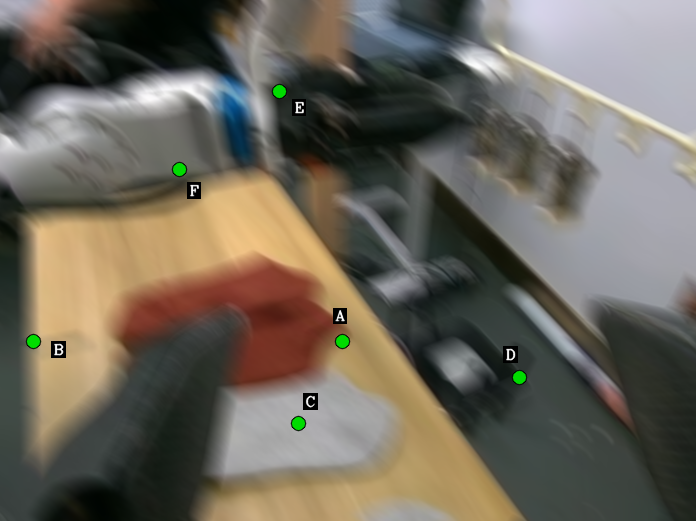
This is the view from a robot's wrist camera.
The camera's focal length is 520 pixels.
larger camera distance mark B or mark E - mark B
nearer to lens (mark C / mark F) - mark F
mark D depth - 119.7cm
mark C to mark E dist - 26.3cm
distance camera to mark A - 50.4cm
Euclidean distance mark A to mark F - 26.2cm
